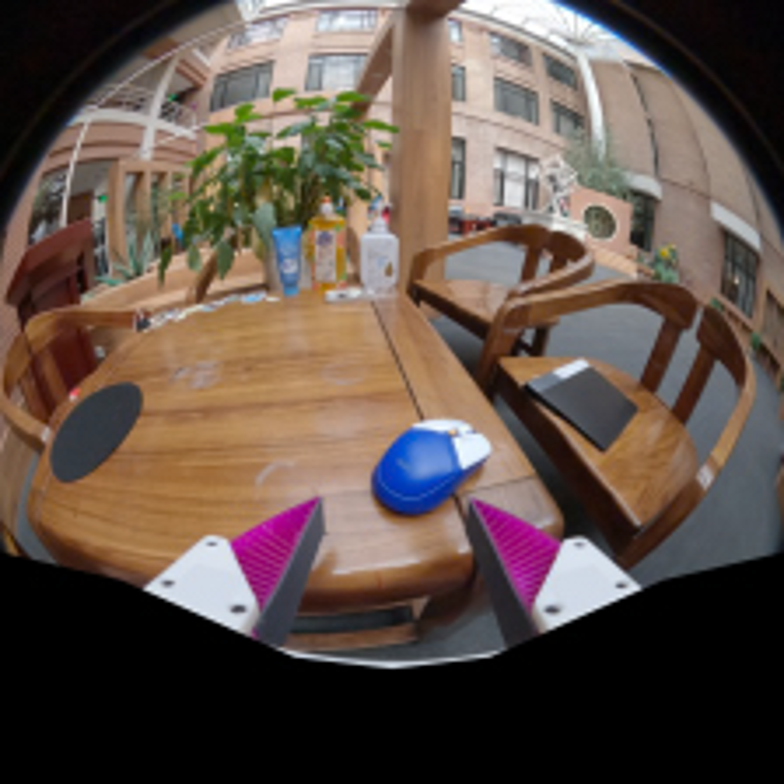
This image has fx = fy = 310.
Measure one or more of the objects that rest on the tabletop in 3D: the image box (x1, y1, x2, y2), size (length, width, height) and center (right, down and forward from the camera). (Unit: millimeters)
1. blue and white mouse: [371, 420, 490, 514]; [99, 55, 37]; [33, 59, 238] mm

